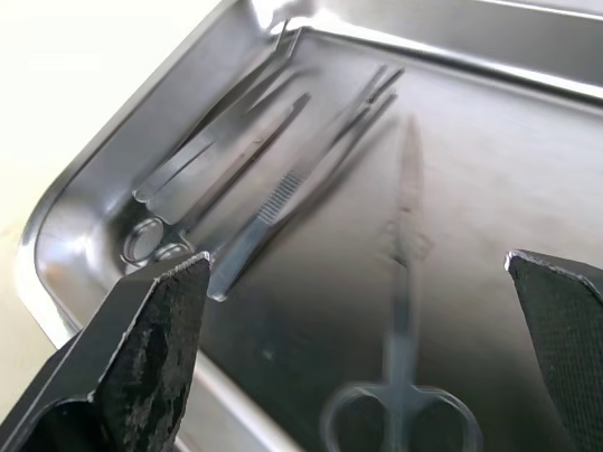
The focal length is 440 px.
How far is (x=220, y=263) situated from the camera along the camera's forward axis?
0.18m

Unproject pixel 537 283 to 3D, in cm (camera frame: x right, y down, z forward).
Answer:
(4.8, 1.2, 8.6)

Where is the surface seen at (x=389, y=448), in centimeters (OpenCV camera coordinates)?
(2.5, 6.2, 11.9)

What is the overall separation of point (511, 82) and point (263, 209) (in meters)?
0.12

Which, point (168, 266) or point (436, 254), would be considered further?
point (436, 254)

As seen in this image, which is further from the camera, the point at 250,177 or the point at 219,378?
the point at 250,177

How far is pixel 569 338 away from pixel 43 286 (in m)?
0.19

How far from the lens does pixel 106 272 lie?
19.5 cm

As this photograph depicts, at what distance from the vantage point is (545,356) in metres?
0.08

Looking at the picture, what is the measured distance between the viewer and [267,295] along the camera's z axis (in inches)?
6.48

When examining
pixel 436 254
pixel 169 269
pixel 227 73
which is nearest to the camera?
pixel 169 269

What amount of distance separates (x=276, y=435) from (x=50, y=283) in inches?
4.77

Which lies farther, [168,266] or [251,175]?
[251,175]

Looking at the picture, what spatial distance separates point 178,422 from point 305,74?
0.651 ft

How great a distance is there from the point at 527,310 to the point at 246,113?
17.8 centimetres

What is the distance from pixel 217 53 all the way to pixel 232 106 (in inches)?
1.22

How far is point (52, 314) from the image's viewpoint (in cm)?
17.0

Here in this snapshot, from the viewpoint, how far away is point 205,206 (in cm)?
20.6

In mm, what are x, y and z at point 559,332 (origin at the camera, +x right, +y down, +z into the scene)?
(47, 20, 78)

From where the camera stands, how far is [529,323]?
0.09 meters

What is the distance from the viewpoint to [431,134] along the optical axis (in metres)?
0.18

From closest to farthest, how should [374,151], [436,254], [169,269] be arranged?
[169,269] → [436,254] → [374,151]

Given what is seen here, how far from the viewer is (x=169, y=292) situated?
0.07m
